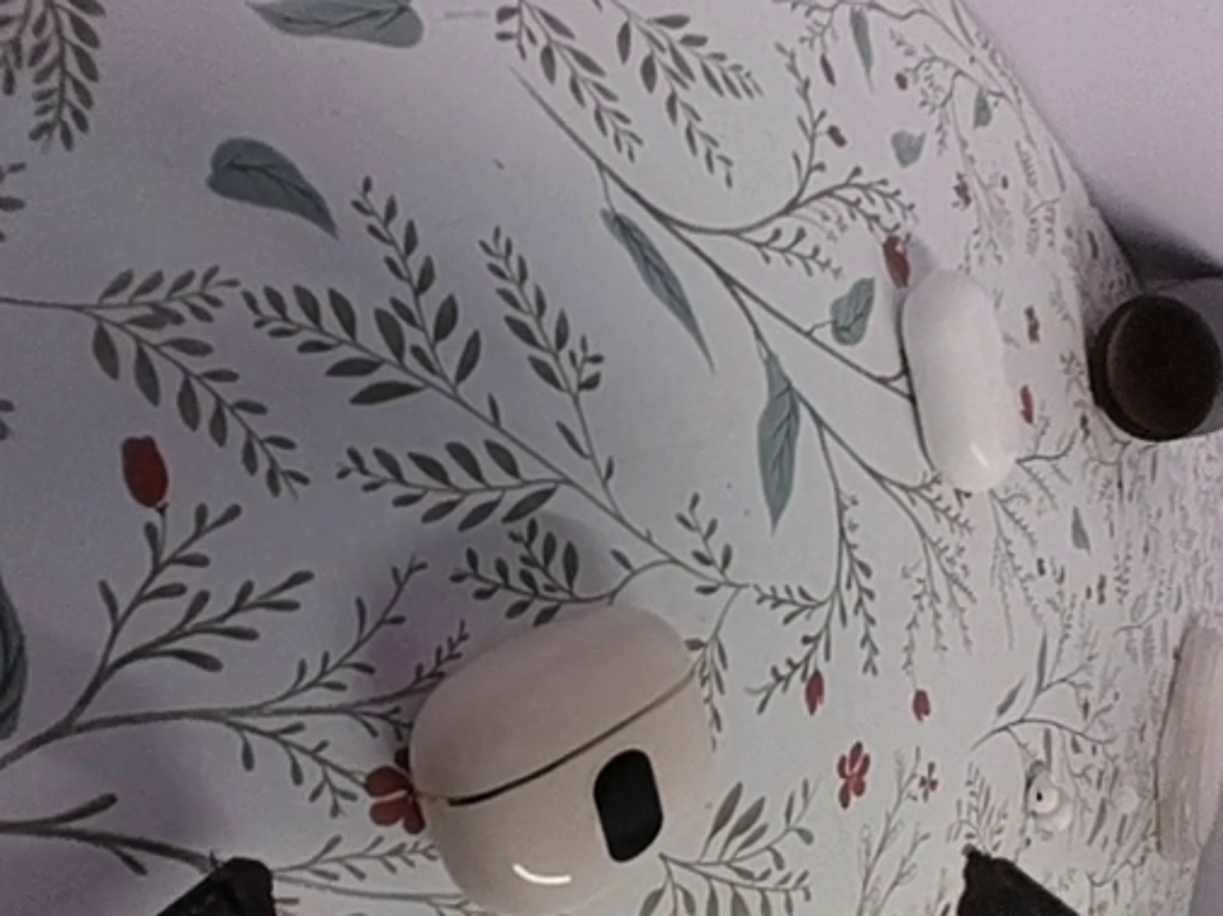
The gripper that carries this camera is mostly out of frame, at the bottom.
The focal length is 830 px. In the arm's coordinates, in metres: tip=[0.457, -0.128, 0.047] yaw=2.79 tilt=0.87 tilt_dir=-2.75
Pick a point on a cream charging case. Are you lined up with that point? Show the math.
Cream charging case: pixel (564, 748)
Where the gripper would land, going straight down: (509, 864)
Offset right in the image ≈ 0.007 m
Offset up in the image ≈ 0.018 m
Image right, in the arm's axes = (cos(yaw), sin(yaw)) = (cos(2.79), sin(2.79)) = (-0.939, 0.344)
Image up, in the arm's axes = (-sin(yaw), cos(yaw)) = (-0.344, -0.939)
Move = offset right × image right + offset up × image up = 0.007 × (-0.939, 0.344) + 0.018 × (-0.344, -0.939) = (-0.013, -0.014) m
New position = tip + move = (0.457, -0.128) + (-0.013, -0.014) = (0.444, -0.142) m
Distance to move = √((-0.013)² + (-0.014)²) = 0.019 m
Lined up (within 0.02 m)? 0.019 < 0.02, so yes
